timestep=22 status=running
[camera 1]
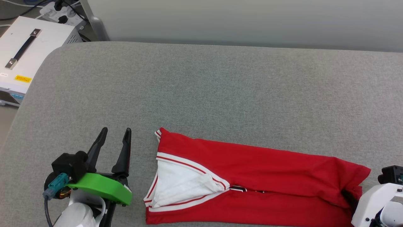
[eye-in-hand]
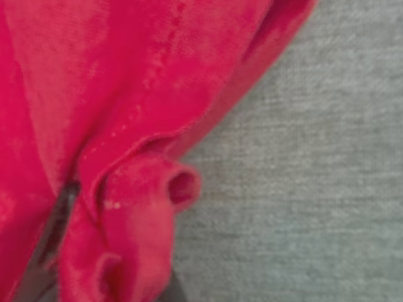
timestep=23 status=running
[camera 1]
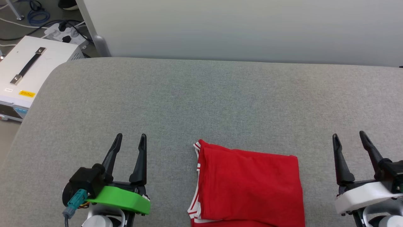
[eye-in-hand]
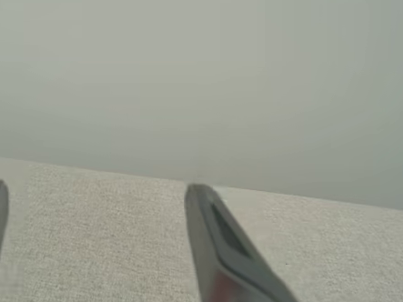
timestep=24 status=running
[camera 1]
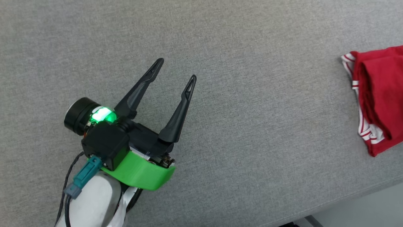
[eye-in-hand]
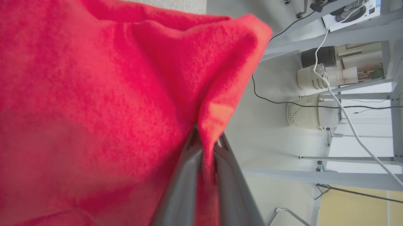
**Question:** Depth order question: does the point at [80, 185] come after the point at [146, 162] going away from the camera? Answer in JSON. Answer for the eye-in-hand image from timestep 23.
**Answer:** {"estimate": false}

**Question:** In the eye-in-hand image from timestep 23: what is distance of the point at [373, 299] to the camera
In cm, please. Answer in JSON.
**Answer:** {"estimate_cm": 36.4}

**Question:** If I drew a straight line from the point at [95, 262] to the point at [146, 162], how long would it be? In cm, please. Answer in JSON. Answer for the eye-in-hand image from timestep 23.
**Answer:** {"estimate_cm": 37.4}

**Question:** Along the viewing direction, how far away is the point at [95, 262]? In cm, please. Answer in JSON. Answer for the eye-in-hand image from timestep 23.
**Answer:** {"estimate_cm": 32.3}

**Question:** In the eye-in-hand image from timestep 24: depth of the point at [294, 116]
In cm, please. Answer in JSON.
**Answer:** {"estimate_cm": 149.8}

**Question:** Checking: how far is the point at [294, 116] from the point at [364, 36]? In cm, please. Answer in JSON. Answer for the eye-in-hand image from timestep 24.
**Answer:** {"estimate_cm": 109.8}

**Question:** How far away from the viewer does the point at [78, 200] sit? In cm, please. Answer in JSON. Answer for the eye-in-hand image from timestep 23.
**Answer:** {"estimate_cm": 39.7}

